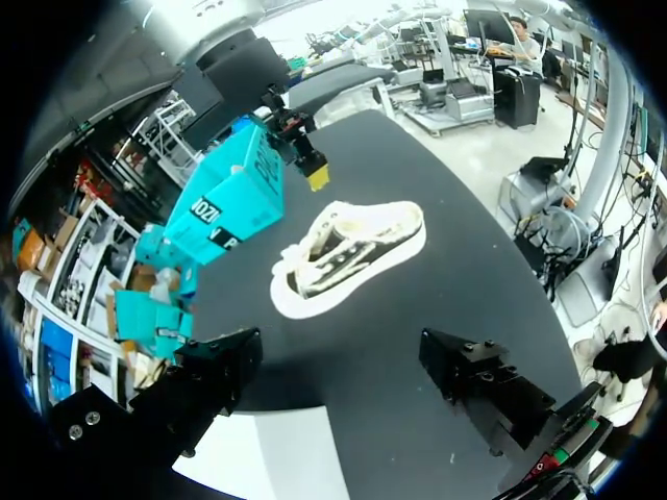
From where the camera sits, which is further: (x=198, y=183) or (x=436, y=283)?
(x=198, y=183)

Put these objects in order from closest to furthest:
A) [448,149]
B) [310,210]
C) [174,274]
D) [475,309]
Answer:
[475,309]
[310,210]
[448,149]
[174,274]

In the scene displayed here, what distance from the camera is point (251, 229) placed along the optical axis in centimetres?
49.0

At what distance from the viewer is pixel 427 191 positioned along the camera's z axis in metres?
0.377

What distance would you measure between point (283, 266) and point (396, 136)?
1.472 ft

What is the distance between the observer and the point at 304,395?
10.64 inches

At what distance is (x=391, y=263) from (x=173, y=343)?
1.444 meters

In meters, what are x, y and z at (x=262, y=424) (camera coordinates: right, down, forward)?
(-0.125, 0.269, 0.261)

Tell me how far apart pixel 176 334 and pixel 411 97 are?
340.3cm

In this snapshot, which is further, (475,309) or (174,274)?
(174,274)

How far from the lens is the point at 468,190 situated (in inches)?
13.54

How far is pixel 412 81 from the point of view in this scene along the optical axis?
2.276 metres

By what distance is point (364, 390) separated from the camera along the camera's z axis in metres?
0.248

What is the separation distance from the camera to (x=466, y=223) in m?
0.314

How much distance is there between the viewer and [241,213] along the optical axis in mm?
446

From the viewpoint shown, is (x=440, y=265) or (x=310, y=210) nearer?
(x=440, y=265)

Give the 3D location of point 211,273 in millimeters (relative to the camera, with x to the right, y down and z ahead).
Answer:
(-337, 44, 503)

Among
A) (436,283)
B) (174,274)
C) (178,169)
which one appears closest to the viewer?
(436,283)

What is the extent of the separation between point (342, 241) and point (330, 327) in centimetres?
13.4

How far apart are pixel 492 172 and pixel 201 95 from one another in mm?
2233

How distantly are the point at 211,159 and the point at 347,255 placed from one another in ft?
2.360

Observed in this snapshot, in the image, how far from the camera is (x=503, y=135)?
52.09 inches

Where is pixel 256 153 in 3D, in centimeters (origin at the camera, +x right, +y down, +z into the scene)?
(-20.0, -24.7, 46.0)
